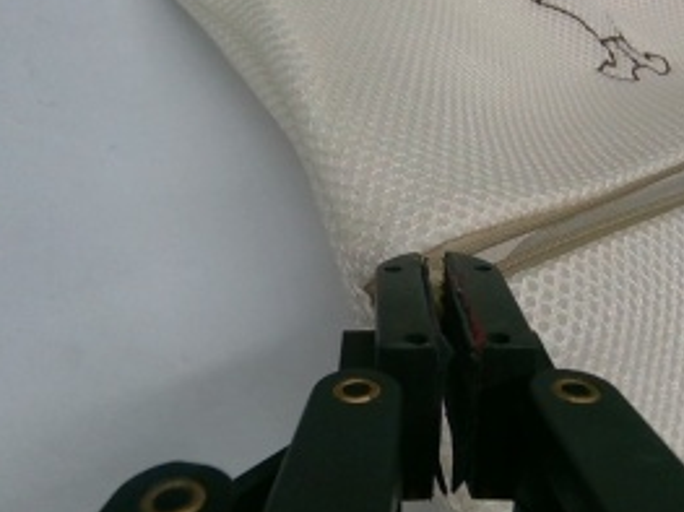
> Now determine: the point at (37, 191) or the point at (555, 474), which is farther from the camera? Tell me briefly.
The point at (37, 191) is farther.
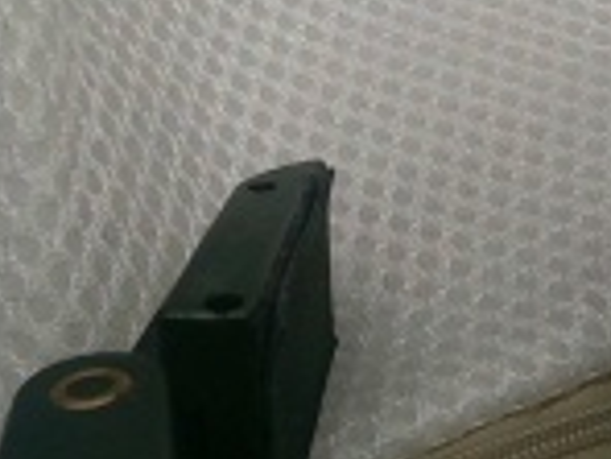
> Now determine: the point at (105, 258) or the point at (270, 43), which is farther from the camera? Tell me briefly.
The point at (270, 43) is farther.
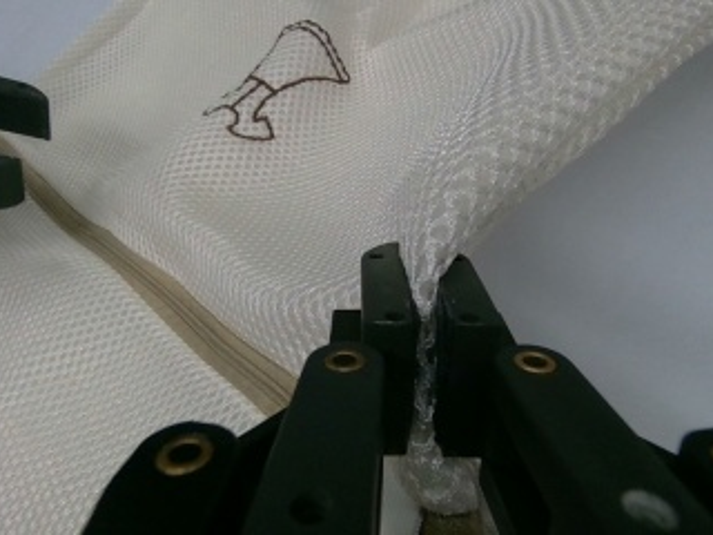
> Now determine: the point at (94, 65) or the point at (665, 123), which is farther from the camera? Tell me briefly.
The point at (94, 65) is farther.
